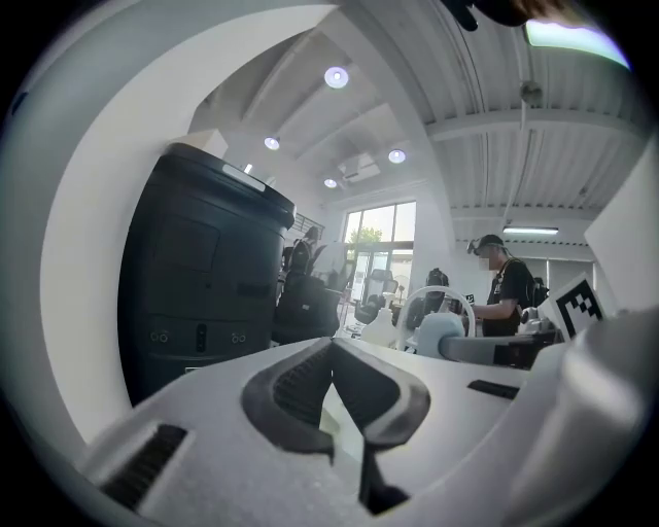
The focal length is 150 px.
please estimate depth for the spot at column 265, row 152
471 cm
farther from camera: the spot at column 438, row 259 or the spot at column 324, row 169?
the spot at column 324, row 169
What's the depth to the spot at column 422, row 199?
444 cm
